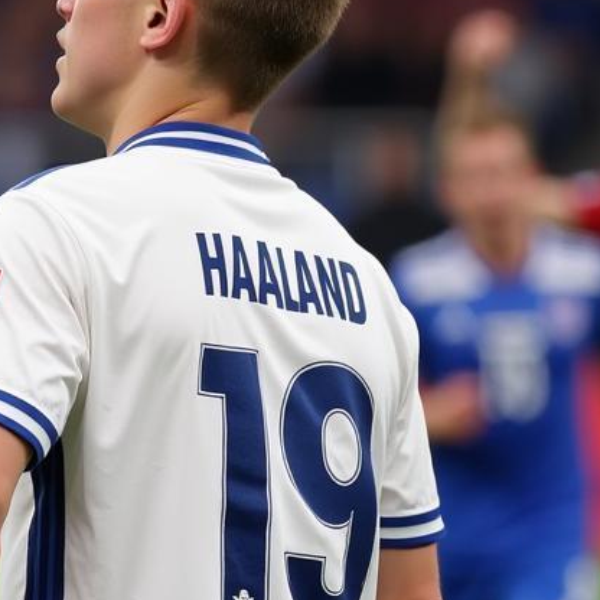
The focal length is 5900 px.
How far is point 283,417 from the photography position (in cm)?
678

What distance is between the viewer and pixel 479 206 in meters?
18.7

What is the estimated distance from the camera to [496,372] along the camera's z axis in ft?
60.7

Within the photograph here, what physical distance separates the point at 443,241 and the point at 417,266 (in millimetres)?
503

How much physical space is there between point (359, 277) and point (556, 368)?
453 inches

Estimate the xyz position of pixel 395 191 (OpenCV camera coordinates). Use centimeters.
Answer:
(54, -62, 3353)

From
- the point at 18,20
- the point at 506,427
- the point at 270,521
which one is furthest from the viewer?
the point at 18,20

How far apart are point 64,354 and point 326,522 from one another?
1.76ft

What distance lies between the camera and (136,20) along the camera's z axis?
22.8ft

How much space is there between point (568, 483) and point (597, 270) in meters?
0.76

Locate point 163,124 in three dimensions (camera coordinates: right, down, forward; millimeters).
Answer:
(-161, -207, 6972)

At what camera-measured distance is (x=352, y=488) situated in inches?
274

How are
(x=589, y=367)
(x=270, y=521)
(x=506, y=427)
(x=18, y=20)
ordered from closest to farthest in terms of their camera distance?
(x=270, y=521) → (x=506, y=427) → (x=589, y=367) → (x=18, y=20)

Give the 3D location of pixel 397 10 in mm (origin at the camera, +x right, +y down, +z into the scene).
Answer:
(727, -2159, 44119)

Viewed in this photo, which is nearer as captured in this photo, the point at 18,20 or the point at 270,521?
the point at 270,521

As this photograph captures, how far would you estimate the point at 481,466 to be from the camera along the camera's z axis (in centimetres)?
1850

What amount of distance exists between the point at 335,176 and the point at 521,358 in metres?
22.6

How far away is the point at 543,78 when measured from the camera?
43.9 m

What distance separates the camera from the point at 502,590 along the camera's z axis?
1817cm

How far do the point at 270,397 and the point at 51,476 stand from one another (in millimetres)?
280

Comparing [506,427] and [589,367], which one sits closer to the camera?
[506,427]

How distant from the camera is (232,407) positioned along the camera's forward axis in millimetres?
6686
